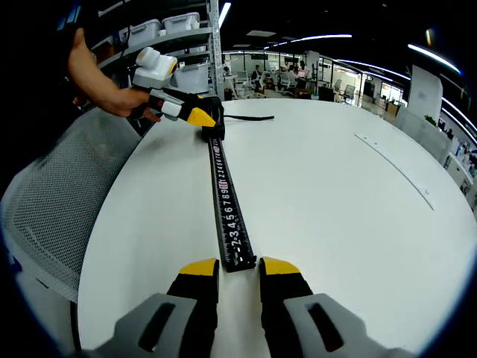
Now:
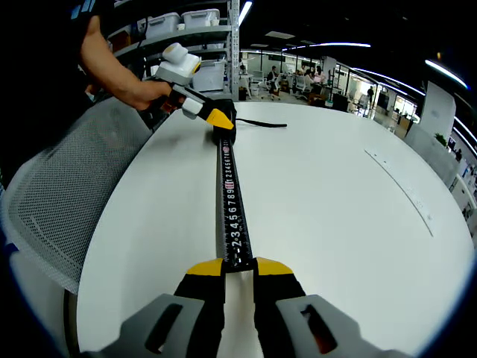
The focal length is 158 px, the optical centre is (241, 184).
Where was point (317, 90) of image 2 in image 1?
[302, 85]
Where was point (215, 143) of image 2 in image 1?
[206, 143]
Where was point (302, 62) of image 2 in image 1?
[285, 58]
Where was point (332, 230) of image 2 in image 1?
[332, 214]
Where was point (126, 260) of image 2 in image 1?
[124, 266]
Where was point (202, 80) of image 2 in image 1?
[187, 84]
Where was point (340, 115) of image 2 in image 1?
[327, 106]
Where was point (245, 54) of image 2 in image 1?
[228, 56]
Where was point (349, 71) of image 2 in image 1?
[333, 63]
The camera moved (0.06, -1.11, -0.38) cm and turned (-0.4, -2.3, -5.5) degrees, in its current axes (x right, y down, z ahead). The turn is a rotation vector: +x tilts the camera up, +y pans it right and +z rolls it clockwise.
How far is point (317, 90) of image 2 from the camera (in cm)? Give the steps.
Match in image 1: (302, 85)
Lens distortion: too large to triangulate
Depth ≈ 383.6 cm
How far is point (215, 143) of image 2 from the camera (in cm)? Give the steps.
Match in image 1: (206, 143)
Lens distortion: small
With the camera's turn undone = (206, 143) rotated by (0.4, 2.3, 5.5) degrees = (217, 139)
Shift in y = 139 - 143 = -4 px, too small to triangulate
Depth ≈ 31.6 cm
